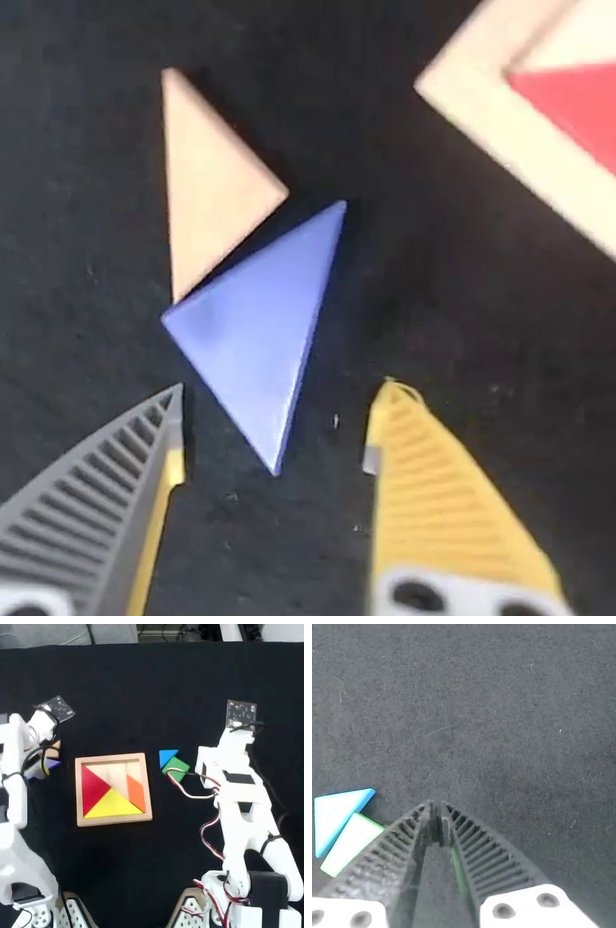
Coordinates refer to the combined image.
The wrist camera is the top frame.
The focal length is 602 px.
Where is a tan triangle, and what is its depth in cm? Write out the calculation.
Pixel: (205, 201)
Endpoints: (166, 184), (278, 179)
Size in the image = √((278 - 166)² + (184 - 179)²) = 112 px
Real size ≈ 2.4 cm
Depth = focal length × real size / size in the image = 602 × 2.4 / 112 = 12.9 cm
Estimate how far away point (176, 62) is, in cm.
12.5
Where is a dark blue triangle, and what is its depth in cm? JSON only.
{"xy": [261, 324], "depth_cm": 13.9}
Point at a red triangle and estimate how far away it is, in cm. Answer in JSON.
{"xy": [605, 106], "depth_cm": 10.8}
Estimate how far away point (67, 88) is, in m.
0.131
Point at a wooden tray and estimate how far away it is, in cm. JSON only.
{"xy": [499, 126], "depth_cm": 11.5}
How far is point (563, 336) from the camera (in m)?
0.128
